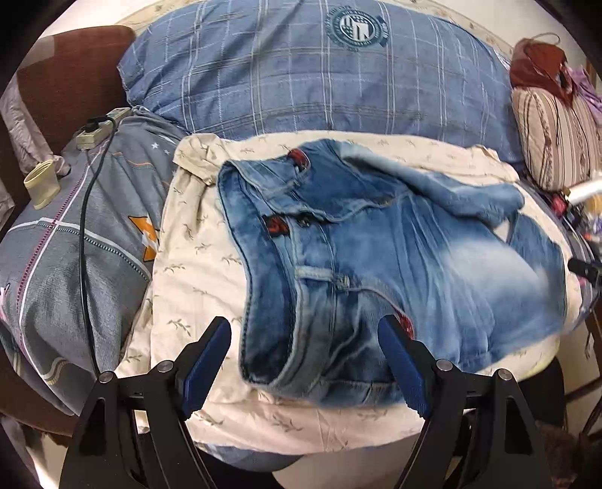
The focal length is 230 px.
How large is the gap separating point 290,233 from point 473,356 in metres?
0.240

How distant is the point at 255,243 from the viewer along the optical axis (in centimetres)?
22.4

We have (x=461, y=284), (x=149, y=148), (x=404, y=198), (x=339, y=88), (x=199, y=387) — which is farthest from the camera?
(x=339, y=88)

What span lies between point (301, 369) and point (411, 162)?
1.376 ft

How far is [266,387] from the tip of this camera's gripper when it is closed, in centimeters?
6.4

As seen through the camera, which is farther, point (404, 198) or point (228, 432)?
point (404, 198)

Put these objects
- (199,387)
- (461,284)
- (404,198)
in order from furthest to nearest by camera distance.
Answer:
1. (404,198)
2. (461,284)
3. (199,387)

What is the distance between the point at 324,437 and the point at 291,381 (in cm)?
6.9

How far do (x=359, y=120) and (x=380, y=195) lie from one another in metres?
0.269

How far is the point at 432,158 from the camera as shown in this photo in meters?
0.419

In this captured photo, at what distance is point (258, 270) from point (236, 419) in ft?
0.442

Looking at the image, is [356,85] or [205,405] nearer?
[205,405]

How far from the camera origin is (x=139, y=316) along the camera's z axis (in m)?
0.203

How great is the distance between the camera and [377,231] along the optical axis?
10.26 inches

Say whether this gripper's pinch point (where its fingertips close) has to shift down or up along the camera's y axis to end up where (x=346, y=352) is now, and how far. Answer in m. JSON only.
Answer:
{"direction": "down", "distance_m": 0.043}

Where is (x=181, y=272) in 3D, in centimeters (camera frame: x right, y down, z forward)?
(-13.9, 1.9, 23.8)

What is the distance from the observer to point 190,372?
0.222ft

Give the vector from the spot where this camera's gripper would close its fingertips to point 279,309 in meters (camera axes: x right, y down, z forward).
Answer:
(-0.020, 0.007, 0.048)

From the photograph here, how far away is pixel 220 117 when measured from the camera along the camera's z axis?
1.346 feet

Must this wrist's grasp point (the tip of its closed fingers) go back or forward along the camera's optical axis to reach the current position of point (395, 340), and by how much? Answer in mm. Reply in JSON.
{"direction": "back", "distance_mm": 40}

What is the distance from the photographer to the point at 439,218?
0.254m

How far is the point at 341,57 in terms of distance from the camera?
369 millimetres

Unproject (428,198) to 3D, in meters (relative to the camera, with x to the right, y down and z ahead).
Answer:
(0.159, -0.073, 0.263)

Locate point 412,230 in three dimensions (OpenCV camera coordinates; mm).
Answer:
(129, -30, 256)

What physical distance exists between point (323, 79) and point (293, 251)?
413 millimetres

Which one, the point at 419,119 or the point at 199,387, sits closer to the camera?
the point at 199,387

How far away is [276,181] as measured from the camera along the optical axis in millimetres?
320
